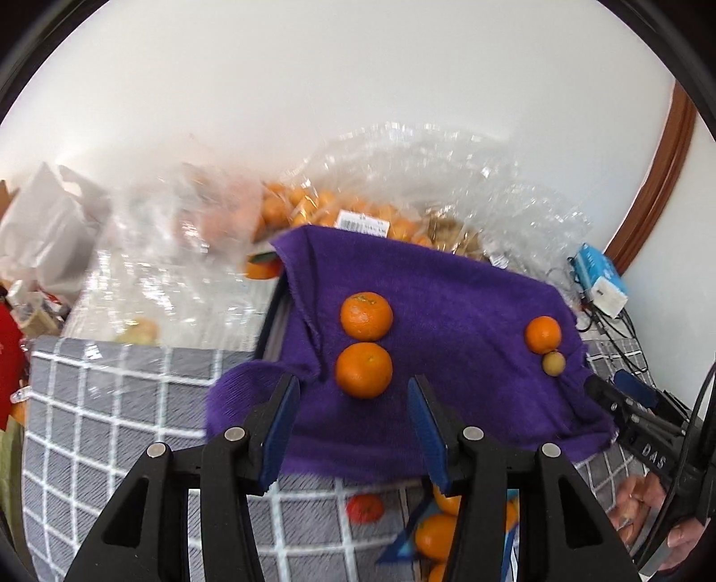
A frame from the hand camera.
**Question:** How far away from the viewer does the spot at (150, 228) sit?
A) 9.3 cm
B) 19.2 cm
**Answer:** B

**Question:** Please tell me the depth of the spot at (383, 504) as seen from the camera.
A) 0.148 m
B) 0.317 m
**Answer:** A

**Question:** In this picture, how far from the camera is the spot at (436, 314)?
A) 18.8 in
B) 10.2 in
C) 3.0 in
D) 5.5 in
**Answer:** B

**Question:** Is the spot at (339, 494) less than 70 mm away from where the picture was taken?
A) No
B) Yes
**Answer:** A

